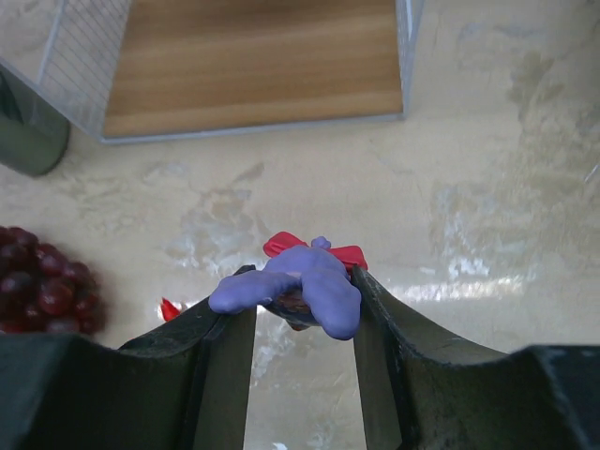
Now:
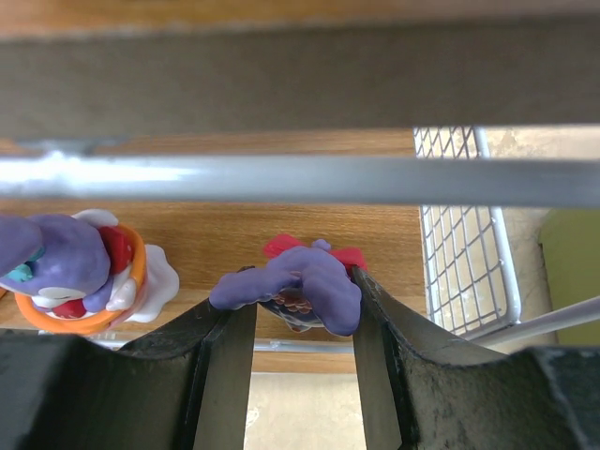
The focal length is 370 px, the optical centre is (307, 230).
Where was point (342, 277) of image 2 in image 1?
moved
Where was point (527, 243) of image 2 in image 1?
out of view
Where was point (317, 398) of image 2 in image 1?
[334, 148]
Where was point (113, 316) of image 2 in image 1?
out of view
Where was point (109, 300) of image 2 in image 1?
out of view
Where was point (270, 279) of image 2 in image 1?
moved
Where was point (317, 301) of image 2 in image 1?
moved
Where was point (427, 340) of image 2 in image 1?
on the gripper
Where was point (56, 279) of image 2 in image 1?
out of view
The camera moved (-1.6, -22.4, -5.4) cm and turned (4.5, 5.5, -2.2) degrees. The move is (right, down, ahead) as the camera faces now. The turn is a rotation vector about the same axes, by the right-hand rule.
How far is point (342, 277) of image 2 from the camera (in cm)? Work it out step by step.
Match in image 1: it moved, so can't triangulate
Depth ≈ 12.0 cm
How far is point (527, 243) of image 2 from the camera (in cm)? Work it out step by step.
Match in image 1: out of view, so can't triangulate
Depth ≈ 44.0 cm
